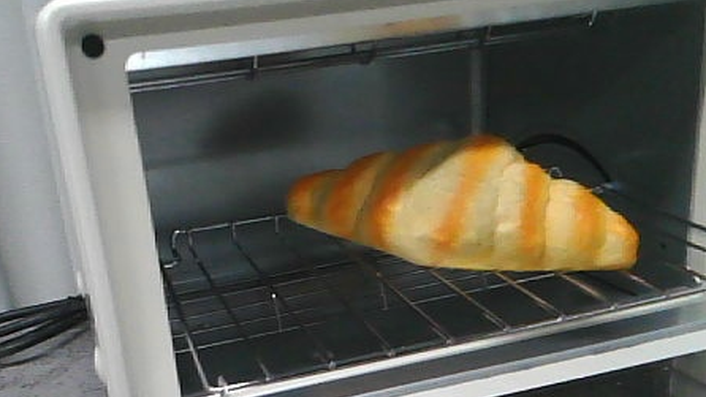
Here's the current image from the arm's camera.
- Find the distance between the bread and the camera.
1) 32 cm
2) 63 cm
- 1
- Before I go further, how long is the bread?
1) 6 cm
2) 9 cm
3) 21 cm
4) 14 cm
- 4
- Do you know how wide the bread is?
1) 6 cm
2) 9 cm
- 1
